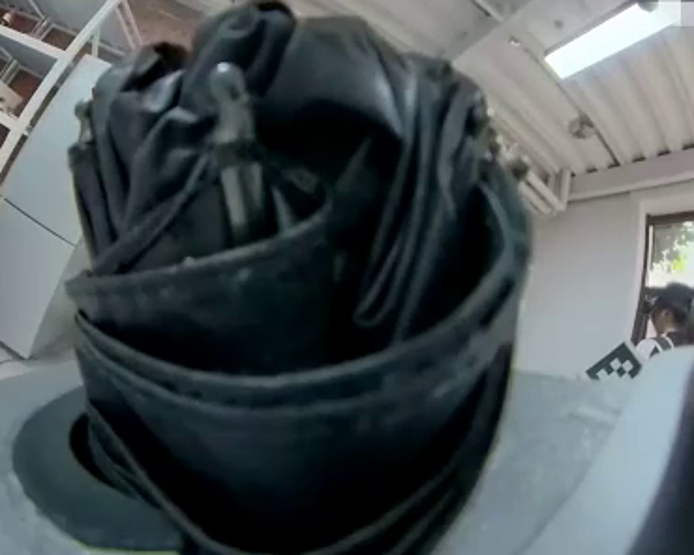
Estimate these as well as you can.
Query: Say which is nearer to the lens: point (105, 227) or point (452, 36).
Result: point (105, 227)
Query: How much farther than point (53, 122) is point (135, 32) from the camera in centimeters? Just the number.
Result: 28.1
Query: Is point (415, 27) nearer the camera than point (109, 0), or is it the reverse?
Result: point (109, 0)
